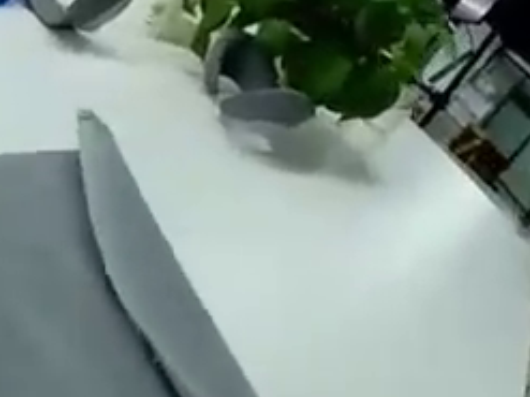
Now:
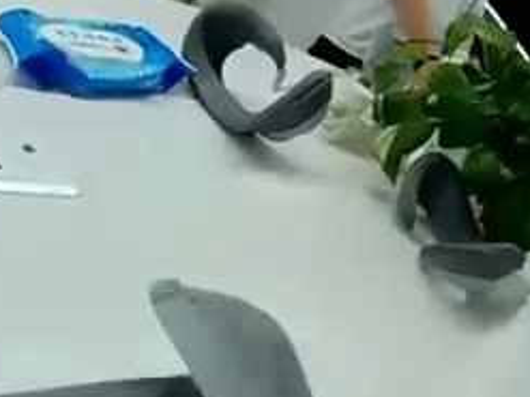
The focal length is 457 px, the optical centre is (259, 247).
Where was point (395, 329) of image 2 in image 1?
[172, 153]
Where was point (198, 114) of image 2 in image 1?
[27, 17]
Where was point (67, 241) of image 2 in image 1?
out of view
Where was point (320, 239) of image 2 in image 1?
[114, 94]
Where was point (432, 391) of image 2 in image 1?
[200, 196]
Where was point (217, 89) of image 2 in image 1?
out of view
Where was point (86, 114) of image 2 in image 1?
out of view
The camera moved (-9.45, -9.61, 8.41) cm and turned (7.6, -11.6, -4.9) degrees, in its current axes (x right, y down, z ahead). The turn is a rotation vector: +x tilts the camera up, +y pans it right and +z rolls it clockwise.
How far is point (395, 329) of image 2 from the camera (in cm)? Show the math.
Same point in image 1: (172, 153)
Lens distortion: too large to triangulate
Depth by eye ~ 33.4 cm
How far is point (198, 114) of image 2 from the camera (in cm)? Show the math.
Same point in image 1: (27, 17)
Lens distortion: too large to triangulate
Depth by eye ~ 42.7 cm
